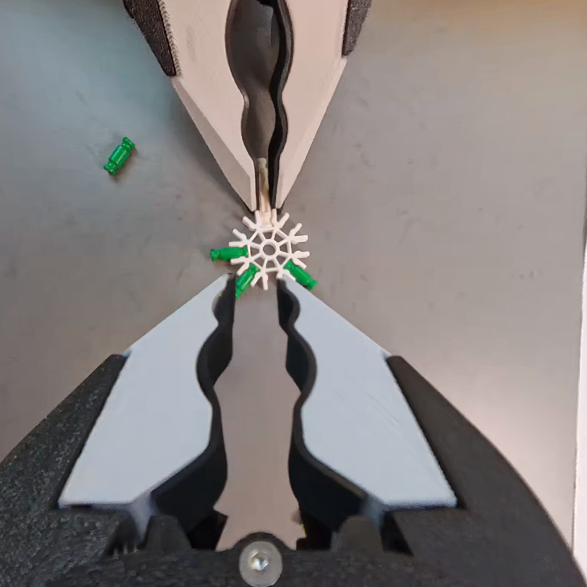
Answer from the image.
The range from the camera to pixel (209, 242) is 18.1 cm.
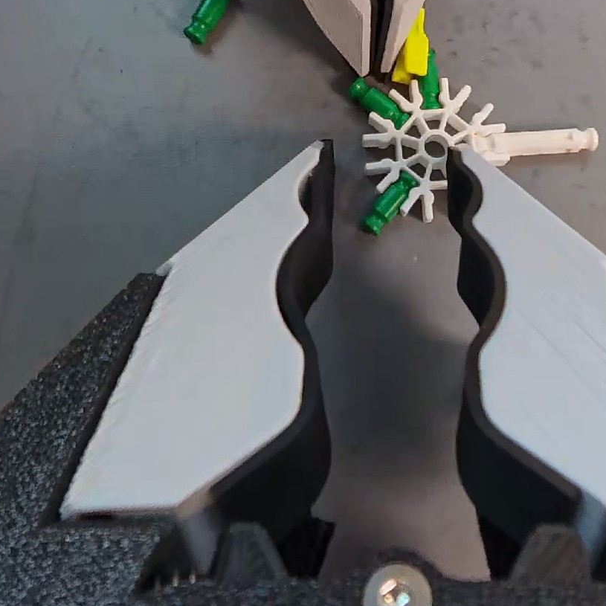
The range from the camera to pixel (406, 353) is 15.1 cm.
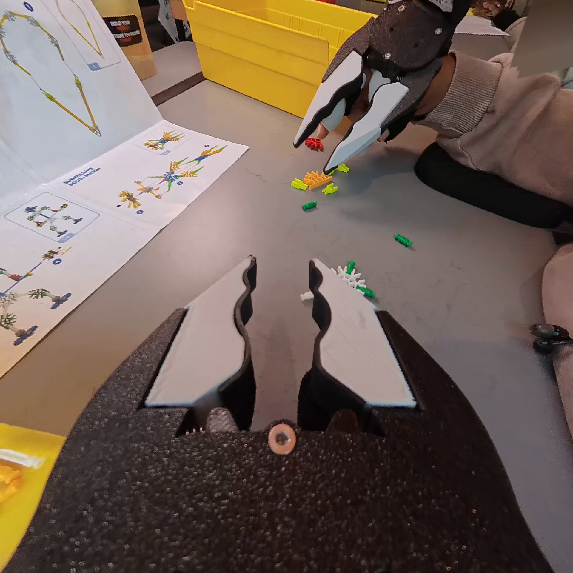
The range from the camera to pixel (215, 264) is 22.5 cm.
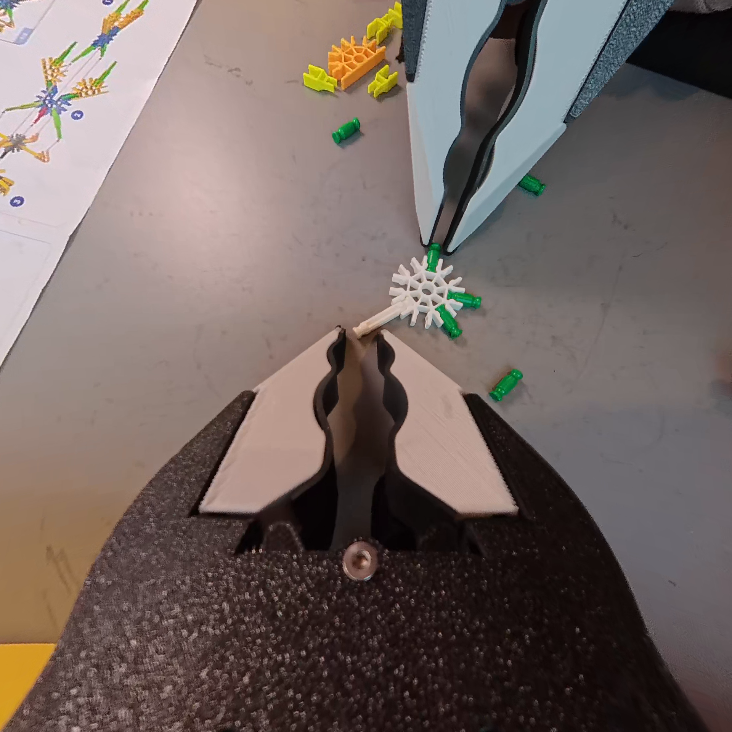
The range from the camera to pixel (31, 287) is 15.5 cm.
